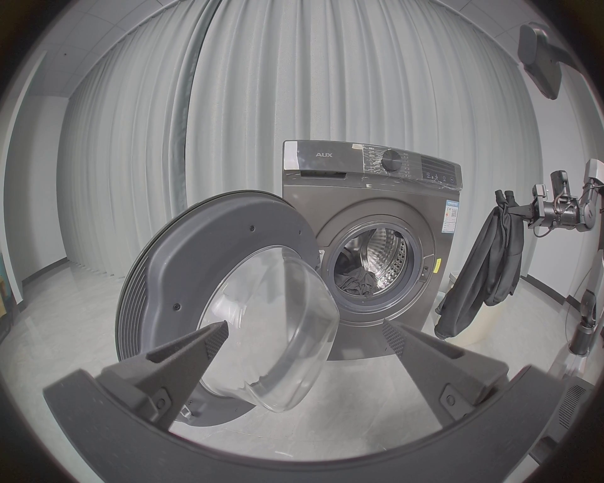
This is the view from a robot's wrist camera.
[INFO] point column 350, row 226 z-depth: 18.1 in
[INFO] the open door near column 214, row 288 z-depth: 6.7 in
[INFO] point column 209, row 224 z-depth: 6.2 in
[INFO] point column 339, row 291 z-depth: 22.6 in
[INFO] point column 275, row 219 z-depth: 9.9 in
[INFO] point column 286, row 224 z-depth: 11.0 in
